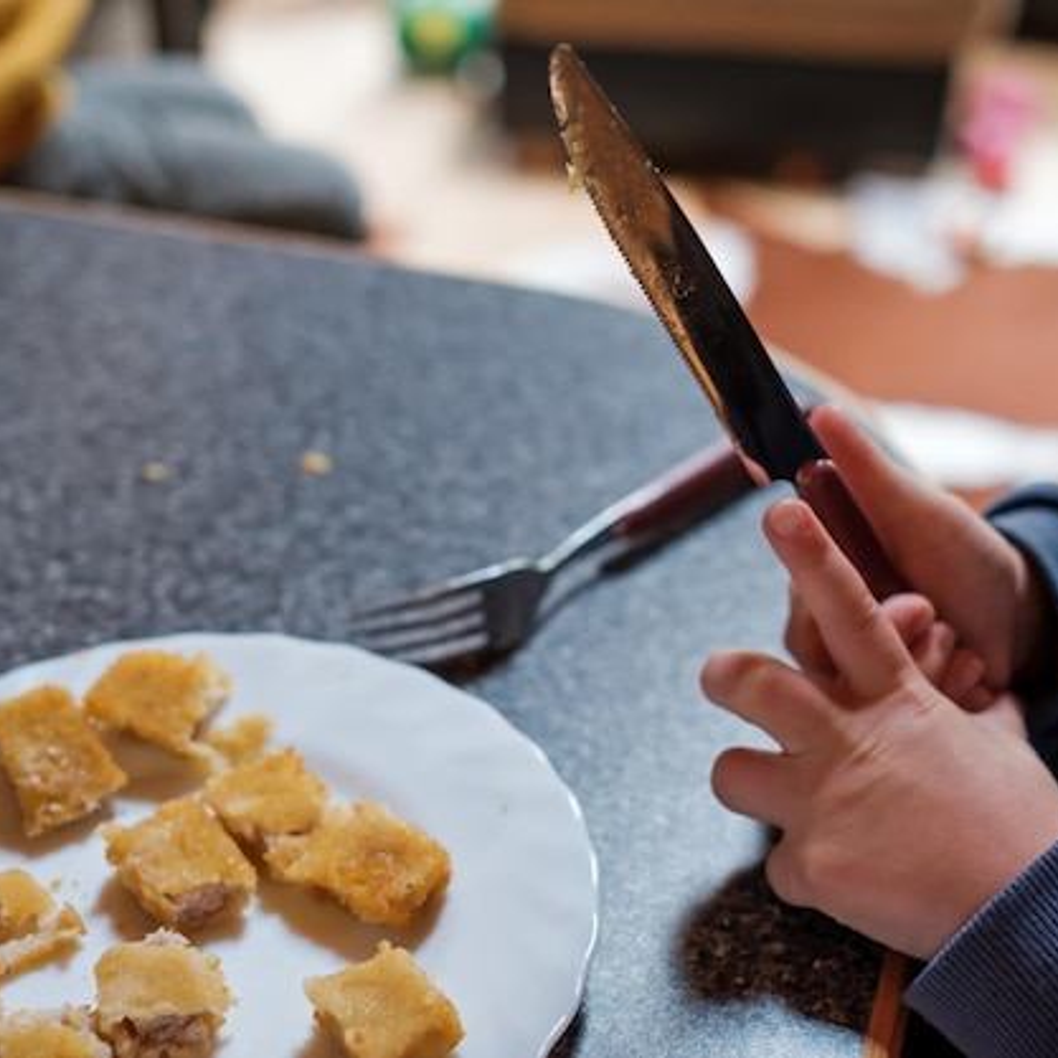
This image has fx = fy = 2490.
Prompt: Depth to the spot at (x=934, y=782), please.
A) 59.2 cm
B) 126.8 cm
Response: A) 59.2 cm

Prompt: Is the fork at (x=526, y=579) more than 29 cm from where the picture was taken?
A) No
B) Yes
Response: B) Yes

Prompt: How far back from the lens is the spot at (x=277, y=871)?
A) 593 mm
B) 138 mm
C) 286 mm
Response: A) 593 mm

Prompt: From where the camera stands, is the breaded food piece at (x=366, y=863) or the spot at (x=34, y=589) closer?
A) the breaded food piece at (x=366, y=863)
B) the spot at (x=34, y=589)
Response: A) the breaded food piece at (x=366, y=863)

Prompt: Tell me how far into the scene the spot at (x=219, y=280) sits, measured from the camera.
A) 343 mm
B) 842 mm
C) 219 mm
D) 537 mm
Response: B) 842 mm

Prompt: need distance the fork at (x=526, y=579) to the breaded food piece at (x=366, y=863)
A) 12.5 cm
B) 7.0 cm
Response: A) 12.5 cm

